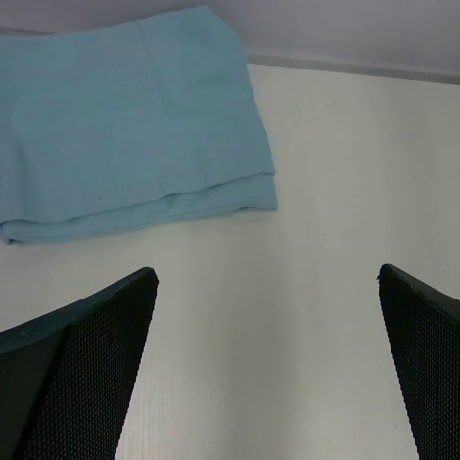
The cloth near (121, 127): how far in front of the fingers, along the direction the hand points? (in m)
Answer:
0.314
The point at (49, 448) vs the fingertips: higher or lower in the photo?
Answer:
lower
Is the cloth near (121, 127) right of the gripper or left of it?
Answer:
left
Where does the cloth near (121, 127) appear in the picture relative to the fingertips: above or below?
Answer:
above
